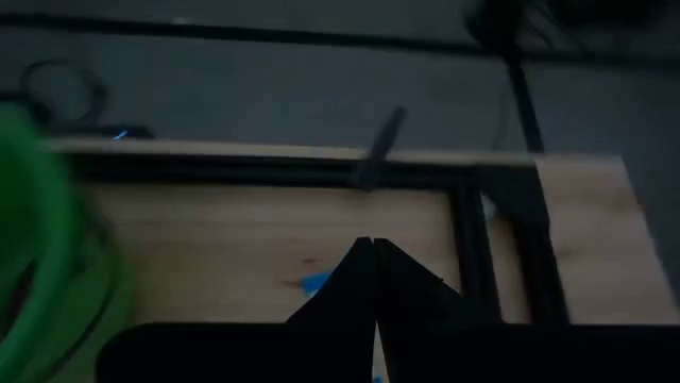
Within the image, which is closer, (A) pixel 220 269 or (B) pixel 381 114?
(A) pixel 220 269

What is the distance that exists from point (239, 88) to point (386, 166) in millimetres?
1195

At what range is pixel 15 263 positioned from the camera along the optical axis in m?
0.239

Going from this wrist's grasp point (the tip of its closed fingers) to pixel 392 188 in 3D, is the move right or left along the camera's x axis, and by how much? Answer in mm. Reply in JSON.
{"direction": "right", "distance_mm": 32}

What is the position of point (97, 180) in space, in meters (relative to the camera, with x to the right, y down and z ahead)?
(-0.201, -0.011, 0.280)

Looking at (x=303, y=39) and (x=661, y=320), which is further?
(x=303, y=39)

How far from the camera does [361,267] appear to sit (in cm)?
8.2

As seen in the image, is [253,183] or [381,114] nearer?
[253,183]

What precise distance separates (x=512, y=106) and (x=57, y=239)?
159.0 centimetres

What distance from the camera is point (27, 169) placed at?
149mm

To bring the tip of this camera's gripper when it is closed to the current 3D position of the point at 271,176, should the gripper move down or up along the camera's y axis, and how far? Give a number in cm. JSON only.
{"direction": "up", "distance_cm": 3.3}

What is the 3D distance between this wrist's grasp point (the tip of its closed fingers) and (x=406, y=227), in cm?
19.0

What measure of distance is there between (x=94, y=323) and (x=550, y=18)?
2.109 m

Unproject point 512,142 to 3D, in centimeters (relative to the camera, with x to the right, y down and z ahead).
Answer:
(67.2, -20.5, 137.4)

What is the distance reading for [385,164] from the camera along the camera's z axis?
11.44 inches

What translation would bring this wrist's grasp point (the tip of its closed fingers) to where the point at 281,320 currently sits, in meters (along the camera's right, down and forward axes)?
(-0.057, 0.076, 0.148)

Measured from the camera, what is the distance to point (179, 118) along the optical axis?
4.130 ft

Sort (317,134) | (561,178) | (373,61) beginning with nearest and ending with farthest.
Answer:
(561,178), (317,134), (373,61)

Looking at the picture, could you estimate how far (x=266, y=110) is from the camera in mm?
1311

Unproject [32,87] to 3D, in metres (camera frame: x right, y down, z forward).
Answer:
(-1.129, -0.384, 1.247)

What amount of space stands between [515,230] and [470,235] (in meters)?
0.050

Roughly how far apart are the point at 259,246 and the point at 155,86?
1289mm

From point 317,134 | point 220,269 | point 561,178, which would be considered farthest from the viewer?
point 317,134

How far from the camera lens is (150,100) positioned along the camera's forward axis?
127.5 cm

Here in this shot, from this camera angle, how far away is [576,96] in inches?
59.33

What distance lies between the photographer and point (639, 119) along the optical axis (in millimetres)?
1490

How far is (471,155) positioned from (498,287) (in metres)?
0.117
